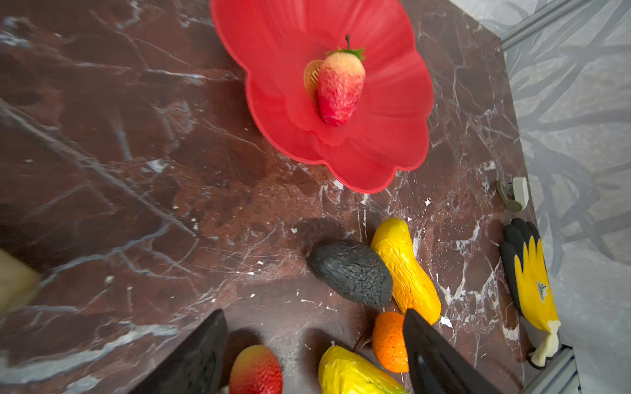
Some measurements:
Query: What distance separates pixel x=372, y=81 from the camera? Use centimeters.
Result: 29.6
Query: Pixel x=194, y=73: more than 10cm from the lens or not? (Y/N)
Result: Y
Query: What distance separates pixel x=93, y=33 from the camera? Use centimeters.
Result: 16.4
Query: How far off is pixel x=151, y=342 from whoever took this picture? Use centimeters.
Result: 15.5
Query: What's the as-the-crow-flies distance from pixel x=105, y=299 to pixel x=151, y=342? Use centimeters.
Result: 4.1
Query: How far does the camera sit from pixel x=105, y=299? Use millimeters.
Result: 147
